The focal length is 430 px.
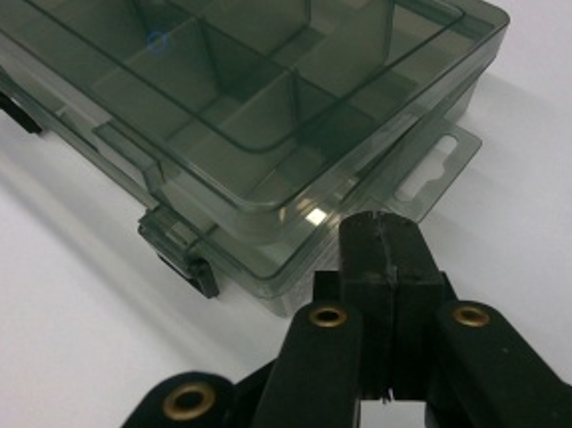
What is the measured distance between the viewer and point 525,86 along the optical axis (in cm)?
19.4

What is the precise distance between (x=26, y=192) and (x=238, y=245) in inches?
4.59

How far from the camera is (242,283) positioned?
13.5cm

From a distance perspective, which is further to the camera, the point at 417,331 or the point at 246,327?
the point at 246,327

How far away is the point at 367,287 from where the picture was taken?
0.08 metres

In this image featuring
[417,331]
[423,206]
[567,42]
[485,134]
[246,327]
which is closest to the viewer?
[417,331]

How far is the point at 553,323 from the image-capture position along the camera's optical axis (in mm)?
140

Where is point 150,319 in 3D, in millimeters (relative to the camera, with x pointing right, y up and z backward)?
(-47, -38, -159)

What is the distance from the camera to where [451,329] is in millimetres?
67

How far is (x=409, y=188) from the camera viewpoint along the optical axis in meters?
0.13

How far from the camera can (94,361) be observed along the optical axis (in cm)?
15.4

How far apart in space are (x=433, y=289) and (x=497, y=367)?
0.02m

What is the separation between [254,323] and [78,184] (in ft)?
0.32

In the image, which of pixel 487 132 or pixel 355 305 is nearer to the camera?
pixel 355 305

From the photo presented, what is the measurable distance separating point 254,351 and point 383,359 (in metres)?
0.08

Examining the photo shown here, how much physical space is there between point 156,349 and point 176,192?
0.06 metres

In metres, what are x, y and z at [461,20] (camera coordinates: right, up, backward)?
(0.068, 0.075, -0.161)

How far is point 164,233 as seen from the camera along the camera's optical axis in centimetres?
13.7

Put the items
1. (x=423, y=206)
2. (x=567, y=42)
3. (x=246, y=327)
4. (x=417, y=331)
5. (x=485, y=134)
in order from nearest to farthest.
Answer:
(x=417, y=331) → (x=423, y=206) → (x=246, y=327) → (x=485, y=134) → (x=567, y=42)

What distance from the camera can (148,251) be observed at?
0.17 metres

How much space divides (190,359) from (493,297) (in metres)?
0.11

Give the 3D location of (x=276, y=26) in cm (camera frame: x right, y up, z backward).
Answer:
(-0.4, 8.9, -20.9)
